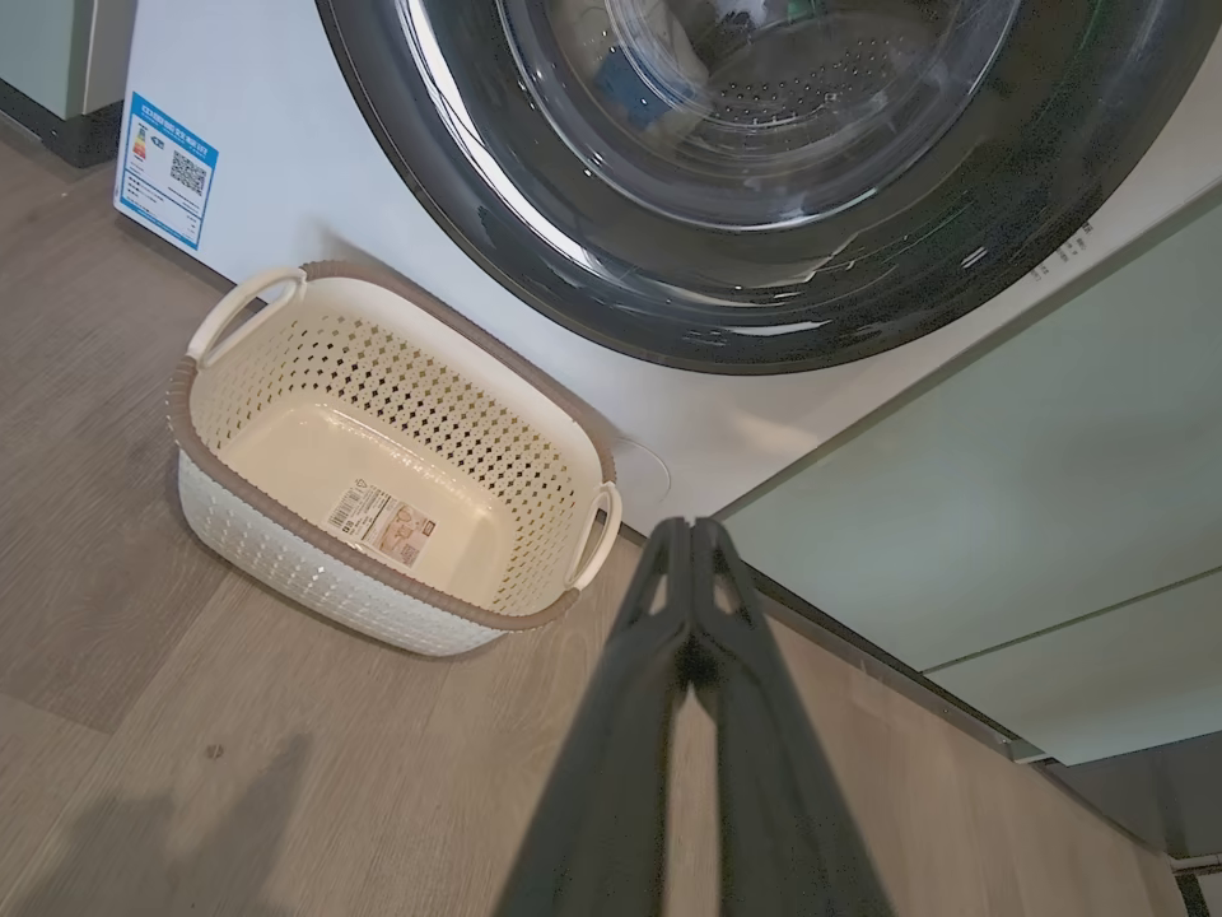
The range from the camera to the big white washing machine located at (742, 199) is 43.0 centimeters.
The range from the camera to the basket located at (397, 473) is 57.2 centimeters.
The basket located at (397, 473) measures 29.8 centimeters across.
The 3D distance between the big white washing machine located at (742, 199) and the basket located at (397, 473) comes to 38.9 centimeters.
